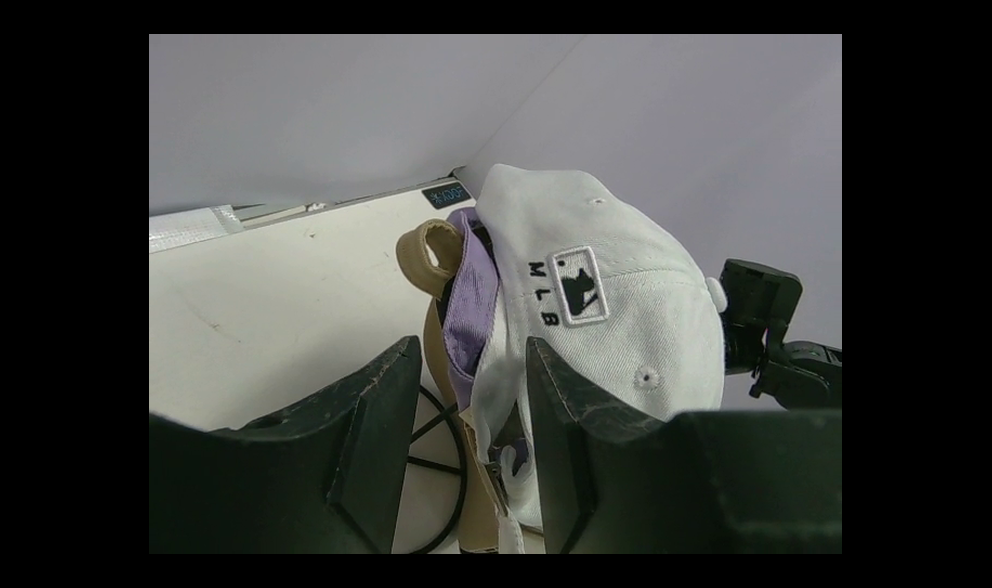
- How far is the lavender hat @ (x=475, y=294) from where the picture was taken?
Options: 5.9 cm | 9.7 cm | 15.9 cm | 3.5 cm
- 15.9 cm
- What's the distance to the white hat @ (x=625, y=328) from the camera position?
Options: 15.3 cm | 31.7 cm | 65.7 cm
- 15.3 cm
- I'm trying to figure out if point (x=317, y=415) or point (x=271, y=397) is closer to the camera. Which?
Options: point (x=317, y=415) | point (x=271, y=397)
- point (x=317, y=415)
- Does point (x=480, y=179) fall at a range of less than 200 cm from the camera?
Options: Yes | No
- Yes
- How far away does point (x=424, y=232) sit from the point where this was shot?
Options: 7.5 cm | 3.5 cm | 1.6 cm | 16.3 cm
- 16.3 cm
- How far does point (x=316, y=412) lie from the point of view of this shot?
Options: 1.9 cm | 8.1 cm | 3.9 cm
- 8.1 cm
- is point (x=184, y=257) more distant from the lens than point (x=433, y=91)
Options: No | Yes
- No
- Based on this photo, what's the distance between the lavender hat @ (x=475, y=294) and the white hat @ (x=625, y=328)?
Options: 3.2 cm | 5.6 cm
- 5.6 cm
